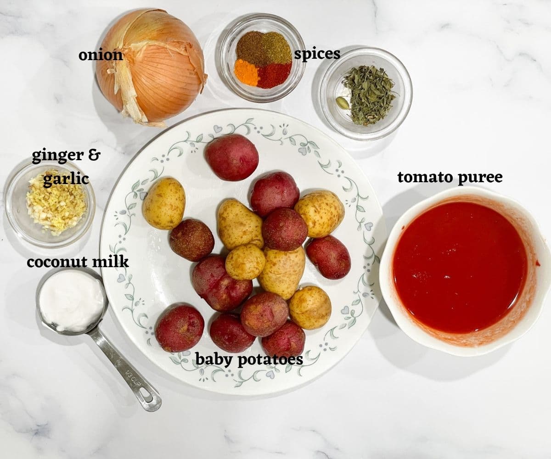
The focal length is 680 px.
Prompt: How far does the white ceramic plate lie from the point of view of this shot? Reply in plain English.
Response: The white ceramic plate is at a depth of 0.627 m.

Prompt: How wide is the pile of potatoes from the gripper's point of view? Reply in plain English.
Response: The width of the pile of potatoes is 0.197 m.

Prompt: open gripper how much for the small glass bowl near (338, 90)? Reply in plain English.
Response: A gripper closing on the small glass bowl near (338, 90) needs an opening of about 0.085 m.

